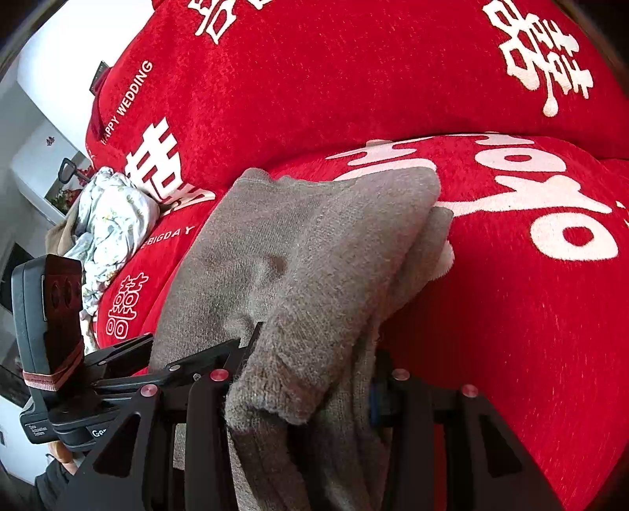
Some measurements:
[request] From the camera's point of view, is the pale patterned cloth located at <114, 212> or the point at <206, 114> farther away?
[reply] The pale patterned cloth located at <114, 212>
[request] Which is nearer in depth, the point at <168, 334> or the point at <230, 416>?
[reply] The point at <230, 416>
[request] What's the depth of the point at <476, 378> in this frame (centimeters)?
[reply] 11.2 cm
